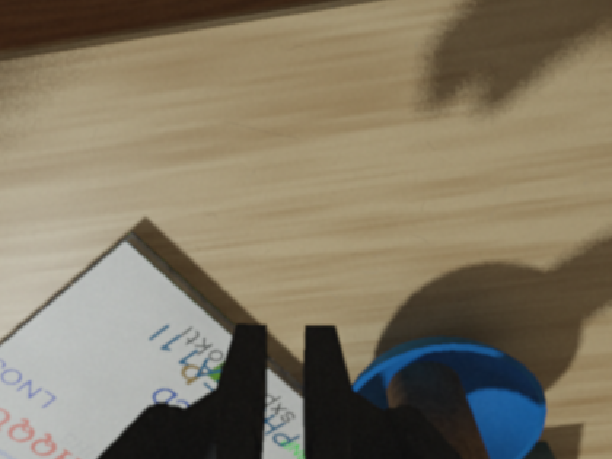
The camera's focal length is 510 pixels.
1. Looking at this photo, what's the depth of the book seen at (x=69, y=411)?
24.5 cm
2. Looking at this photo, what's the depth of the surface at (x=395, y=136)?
19.4 cm
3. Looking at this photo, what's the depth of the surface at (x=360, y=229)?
21.2 cm
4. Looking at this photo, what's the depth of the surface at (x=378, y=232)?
21.2 cm
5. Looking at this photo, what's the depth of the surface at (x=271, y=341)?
23.8 cm
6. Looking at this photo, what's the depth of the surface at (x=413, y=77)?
18.5 cm
